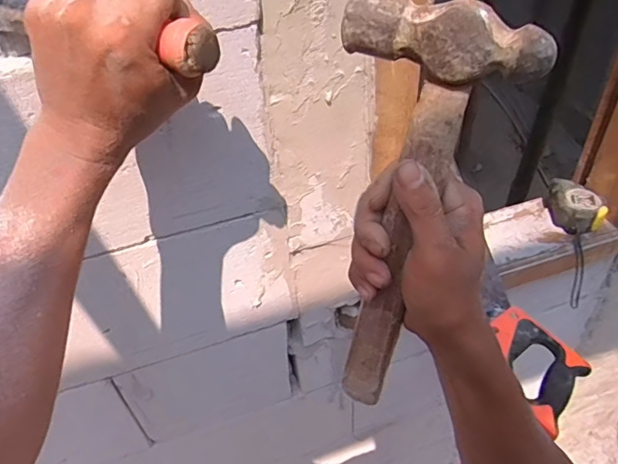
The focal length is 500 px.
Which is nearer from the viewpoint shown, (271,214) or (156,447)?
(271,214)

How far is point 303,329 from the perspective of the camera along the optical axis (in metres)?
0.699

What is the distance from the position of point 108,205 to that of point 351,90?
25.5cm

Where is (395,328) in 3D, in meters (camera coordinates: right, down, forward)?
(0.062, 0.069, 0.358)

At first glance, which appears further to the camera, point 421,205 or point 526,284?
point 526,284

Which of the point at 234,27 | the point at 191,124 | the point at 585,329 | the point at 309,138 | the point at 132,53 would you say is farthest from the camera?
the point at 585,329

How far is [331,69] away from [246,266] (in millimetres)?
245

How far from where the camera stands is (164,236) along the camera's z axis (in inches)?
20.13

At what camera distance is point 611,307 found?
945mm

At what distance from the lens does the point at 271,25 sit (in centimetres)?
41.5

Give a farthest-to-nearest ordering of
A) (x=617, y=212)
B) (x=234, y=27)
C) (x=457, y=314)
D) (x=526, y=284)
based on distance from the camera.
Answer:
(x=526, y=284) > (x=617, y=212) > (x=234, y=27) > (x=457, y=314)

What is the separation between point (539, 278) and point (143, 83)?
2.549 ft

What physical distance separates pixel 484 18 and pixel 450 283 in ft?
0.477

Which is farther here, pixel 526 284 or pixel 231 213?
pixel 526 284

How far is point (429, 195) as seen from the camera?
11.33 inches

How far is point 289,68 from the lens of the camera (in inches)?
17.48

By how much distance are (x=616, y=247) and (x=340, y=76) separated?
61.7cm

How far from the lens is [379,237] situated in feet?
1.049

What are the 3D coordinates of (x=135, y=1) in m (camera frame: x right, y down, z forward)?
(-0.092, -0.122, 0.263)

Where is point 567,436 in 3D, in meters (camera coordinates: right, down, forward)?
(0.721, 0.567, 1.379)

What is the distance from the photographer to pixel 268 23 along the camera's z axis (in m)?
0.413

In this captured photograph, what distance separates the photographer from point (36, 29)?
0.902ft

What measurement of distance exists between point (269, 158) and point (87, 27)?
0.250m
